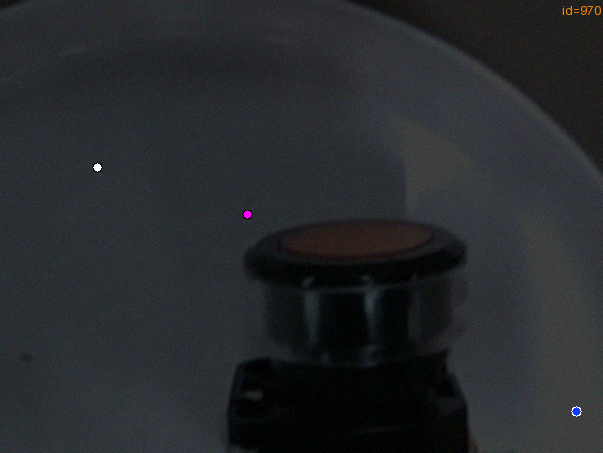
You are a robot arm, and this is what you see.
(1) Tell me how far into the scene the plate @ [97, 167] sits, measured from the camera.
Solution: Roughly 172 mm.
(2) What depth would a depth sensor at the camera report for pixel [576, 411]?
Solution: Close to 184 mm.
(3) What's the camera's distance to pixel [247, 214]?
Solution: Around 175 mm.
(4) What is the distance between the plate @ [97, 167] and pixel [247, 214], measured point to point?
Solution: The distance is about 28 mm.
